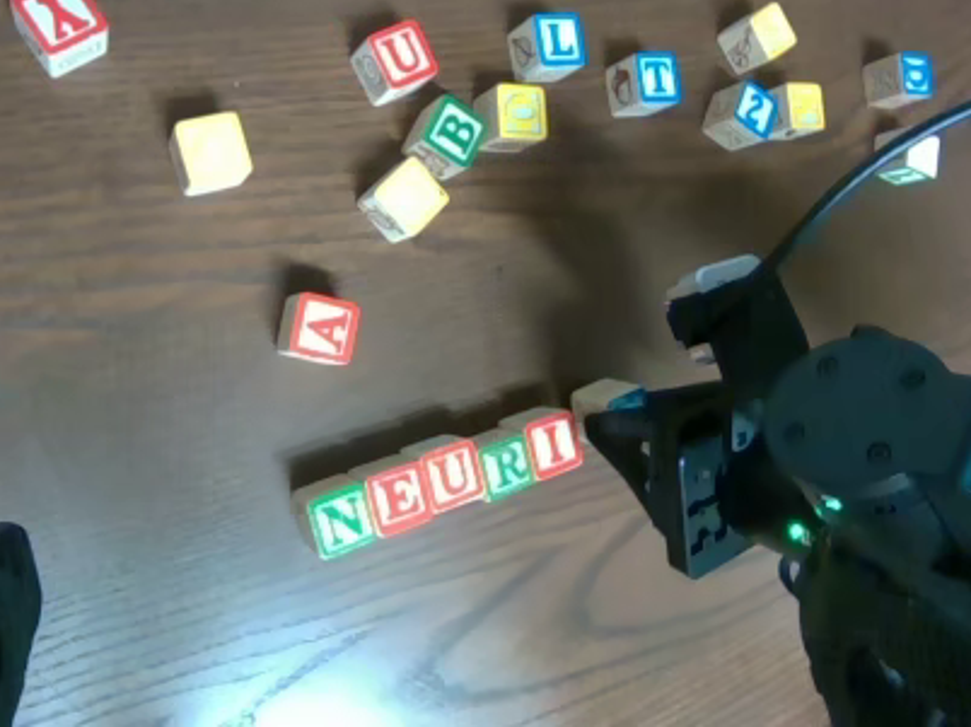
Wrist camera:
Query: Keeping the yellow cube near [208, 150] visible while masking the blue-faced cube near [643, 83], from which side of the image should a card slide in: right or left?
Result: Right.
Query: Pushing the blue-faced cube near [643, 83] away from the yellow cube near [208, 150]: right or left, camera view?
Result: Right.
